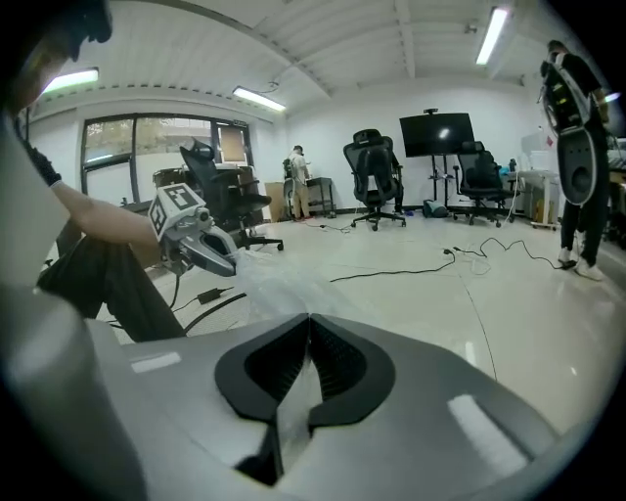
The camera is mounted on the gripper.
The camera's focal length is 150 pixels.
If you measured straight from the spot at pixel (244, 204) to the spot at pixel (299, 133) with a ruler, what would you get in feet?
10.7 ft.
Would you say the spot at pixel (293, 238) sits under 2 ft away from the camera?
No.
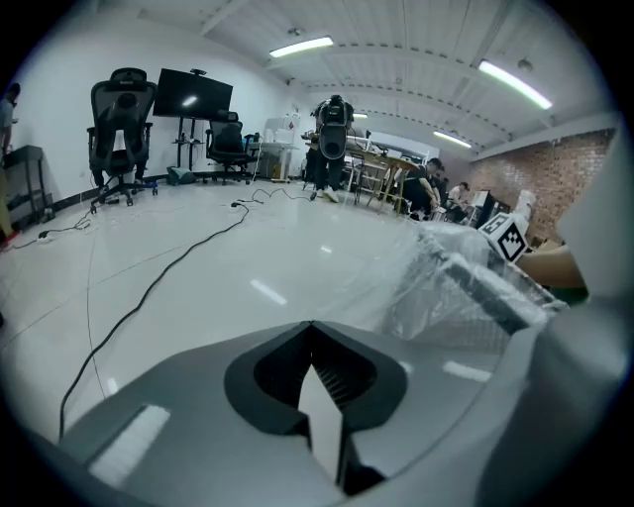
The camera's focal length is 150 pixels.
If you measured straight from the spot at pixel (222, 145) to the spot at pixel (317, 209) with a ruler, what would you get in feet?
6.2 ft.
Would you say the spot at pixel (317, 209) sits under 7.3 ft away from the camera?
Yes.
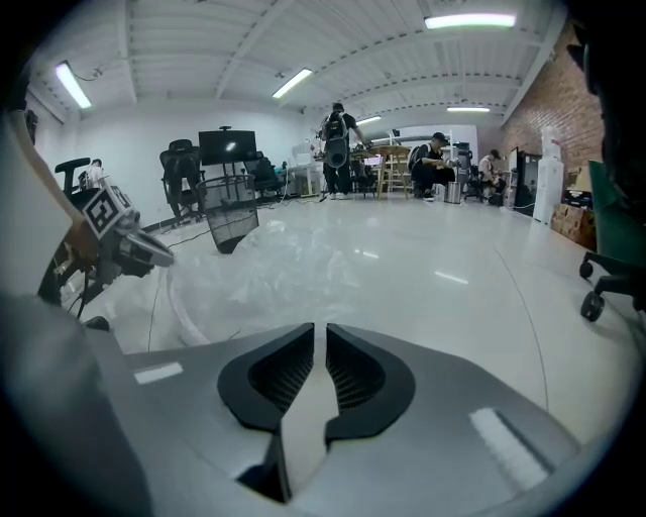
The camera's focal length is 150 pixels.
If you measured straight from the spot at pixel (233, 124) to the spot at pixel (344, 315) with a ruler, what would you get in feet?
14.4 ft.
Would you say the spot at pixel (233, 124) sits under 4 ft away from the camera?
No.
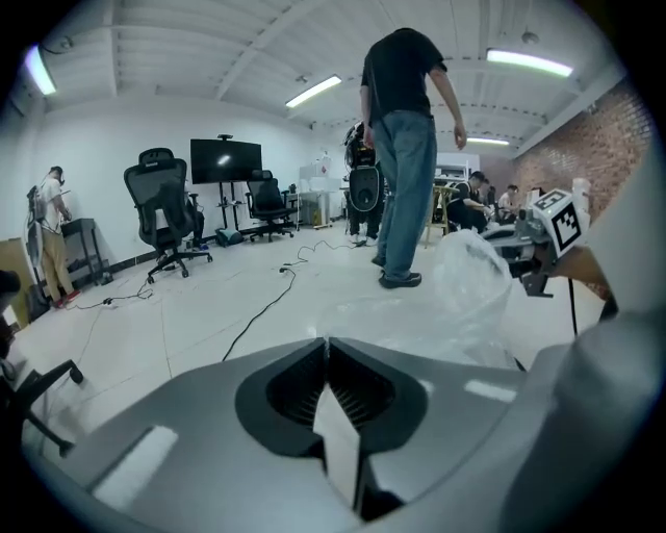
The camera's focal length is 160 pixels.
If you measured straight from the spot at pixel (238, 176) to the spot at pixel (427, 286) with a ruler, what would you get in feet?
9.5 ft.
Would you say the spot at pixel (391, 304) sits under 4.8 ft away from the camera?
Yes.
